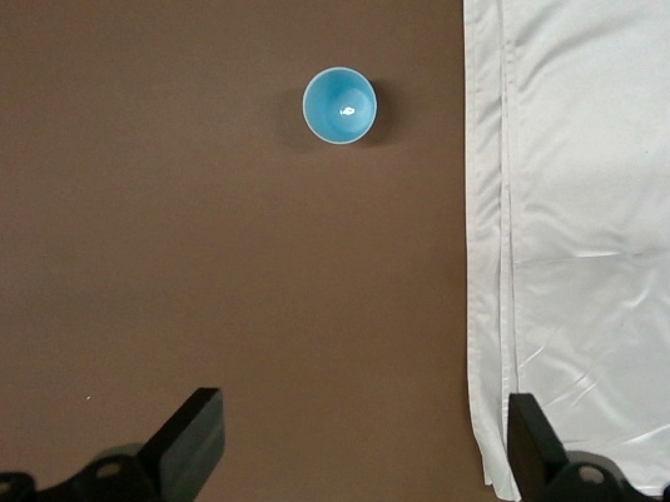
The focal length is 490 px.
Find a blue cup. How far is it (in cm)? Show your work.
Location: (340, 104)
Edges: (313, 78), (366, 131)
Size in the image = sqrt((366 - 313)**2 + (131 - 78)**2) = 75 px
Physical size ~ 8.5 cm
Depth = focal length * physical size / size in the image = 490 * 8.5 / 75 = 55.5 cm
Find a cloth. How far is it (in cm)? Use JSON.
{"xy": [644, 175], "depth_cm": 57.2}
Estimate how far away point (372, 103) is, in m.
0.531
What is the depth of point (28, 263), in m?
0.626
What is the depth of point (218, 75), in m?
0.575
